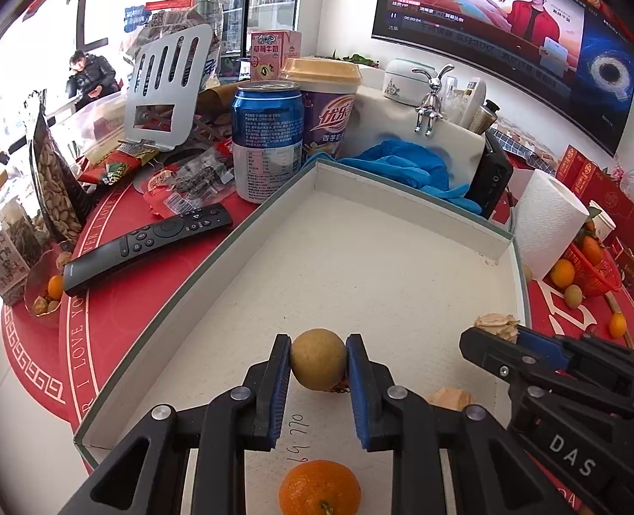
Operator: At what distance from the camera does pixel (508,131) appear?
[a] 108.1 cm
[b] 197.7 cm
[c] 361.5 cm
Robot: [a] 108.1 cm
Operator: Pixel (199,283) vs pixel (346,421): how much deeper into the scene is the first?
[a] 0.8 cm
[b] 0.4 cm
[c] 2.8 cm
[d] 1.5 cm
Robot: [c] 2.8 cm
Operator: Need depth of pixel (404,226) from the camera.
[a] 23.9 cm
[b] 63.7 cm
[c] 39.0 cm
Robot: [a] 23.9 cm
